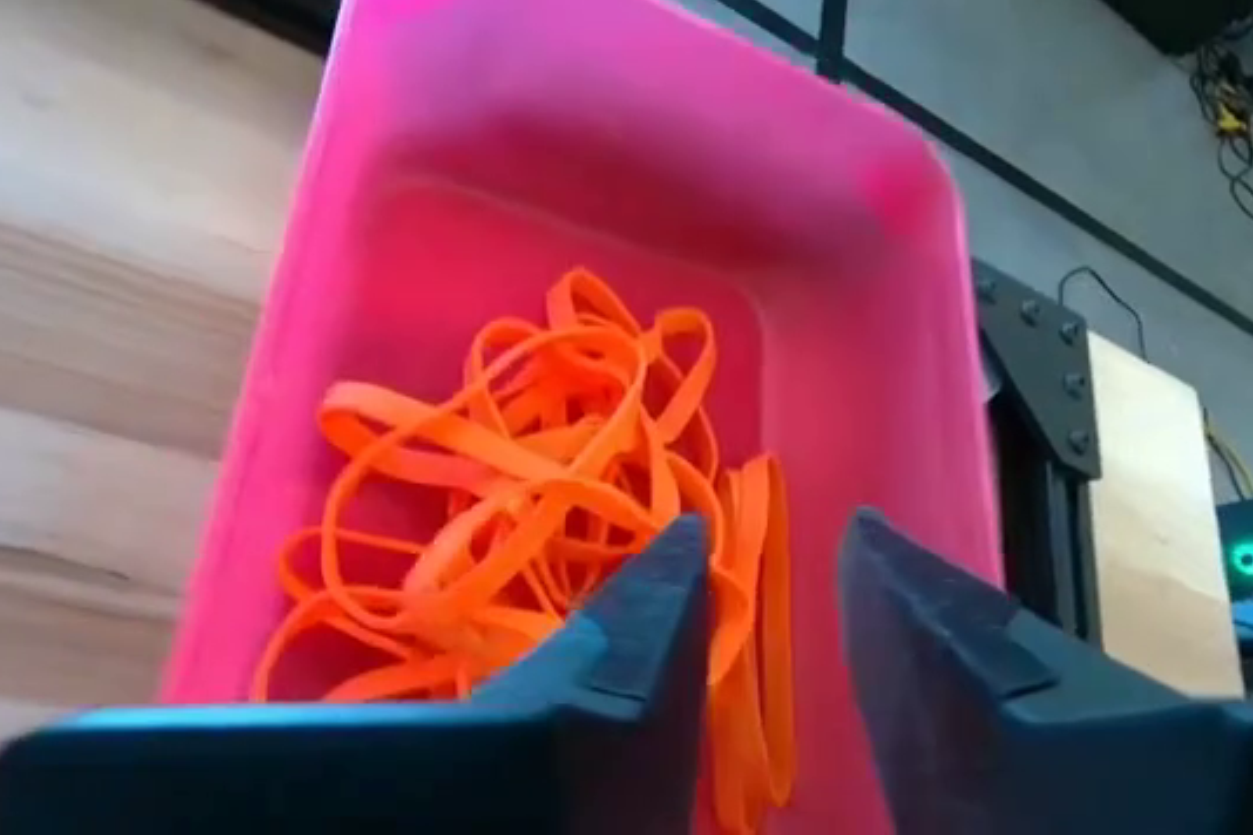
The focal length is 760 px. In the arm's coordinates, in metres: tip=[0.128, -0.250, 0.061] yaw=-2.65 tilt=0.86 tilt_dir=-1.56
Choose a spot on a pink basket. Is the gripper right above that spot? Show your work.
Pink basket: pixel (559, 130)
Spot straight below the gripper: (599, 602)
Error right in the image ≈ -0.029 m
Error up in the image ≈ 0.093 m
Image right, in the arm's axes = (cos(yaw), sin(yaw)) = (cos(-2.65), sin(-2.65)) = (-0.882, -0.472)
Image up, in the arm's axes = (-sin(yaw), cos(yaw)) = (0.472, -0.882)
Move = error right · image right + error up · image up = -0.029 · (-0.882, -0.472) + 0.093 · (0.472, -0.882) = (0.069, -0.068) m
Goal = tip + move = (0.128, -0.250) + (0.069, -0.068) = (0.197, -0.318) m
Distance to move = √(0.069² + (-0.068)²) = 0.097 m
Lined up (within 0.02 m)? 0.097 ≥ 0.02, so no
